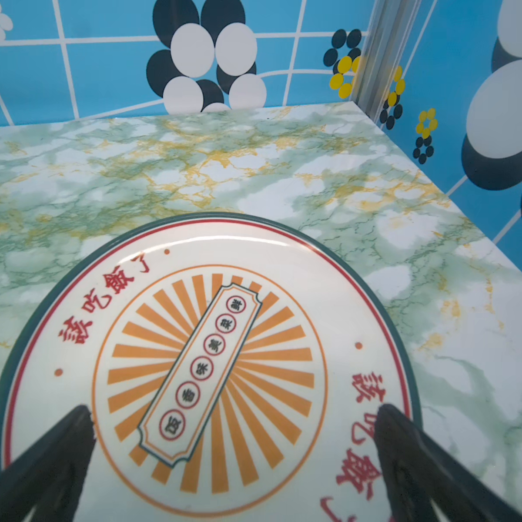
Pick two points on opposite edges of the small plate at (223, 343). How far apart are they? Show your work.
Actual size ≈ 17.9 cm
Opposite edges: (6, 365), (410, 368)
Size in pixels = √((410 - 6)² + (368 - 365)²) = 404 px
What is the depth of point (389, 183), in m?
0.29
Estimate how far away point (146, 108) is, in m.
0.41
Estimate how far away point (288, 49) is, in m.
0.39
